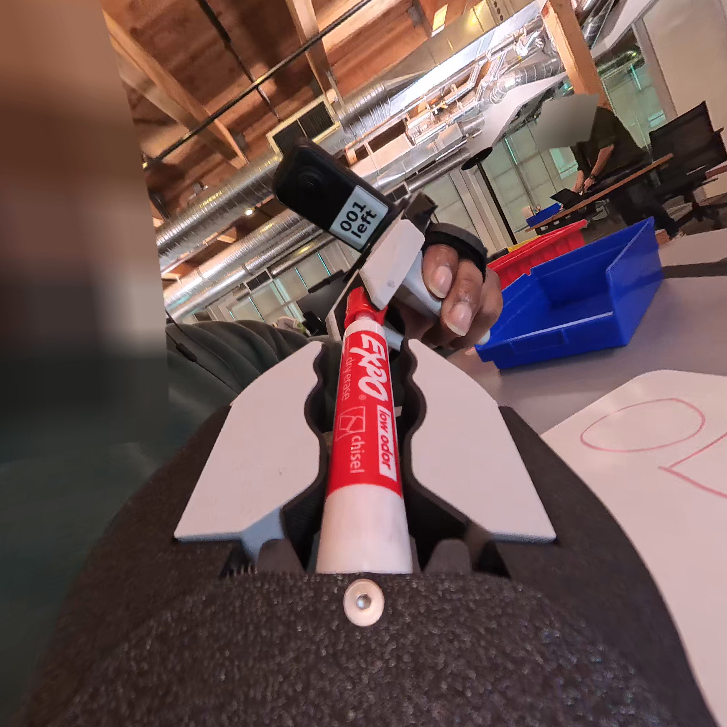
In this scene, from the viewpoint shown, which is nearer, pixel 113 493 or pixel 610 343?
pixel 113 493

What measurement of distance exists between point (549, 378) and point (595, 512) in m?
0.43

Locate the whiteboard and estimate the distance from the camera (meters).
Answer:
[640, 530], 0.204 meters

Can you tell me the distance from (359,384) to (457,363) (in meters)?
0.68

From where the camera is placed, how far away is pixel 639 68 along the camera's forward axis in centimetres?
453.8

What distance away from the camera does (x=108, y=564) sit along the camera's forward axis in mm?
58

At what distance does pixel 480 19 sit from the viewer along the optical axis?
3.30 m

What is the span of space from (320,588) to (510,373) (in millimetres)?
544

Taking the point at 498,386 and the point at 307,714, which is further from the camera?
the point at 498,386

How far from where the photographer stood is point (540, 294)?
0.71m

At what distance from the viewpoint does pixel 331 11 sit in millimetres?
3168

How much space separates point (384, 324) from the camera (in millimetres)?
205

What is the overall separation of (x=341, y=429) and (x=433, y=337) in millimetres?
164

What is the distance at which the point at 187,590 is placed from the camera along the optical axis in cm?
5.4

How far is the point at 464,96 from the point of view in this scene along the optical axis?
4.93 meters

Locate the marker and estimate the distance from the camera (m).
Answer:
[364, 456], 0.073 m

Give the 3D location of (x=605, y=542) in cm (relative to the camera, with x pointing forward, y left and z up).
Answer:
(6.0, -4.4, -3.3)

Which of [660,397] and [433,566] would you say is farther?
[660,397]

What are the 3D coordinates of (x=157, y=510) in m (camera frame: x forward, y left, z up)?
(0.066, 0.040, -0.029)
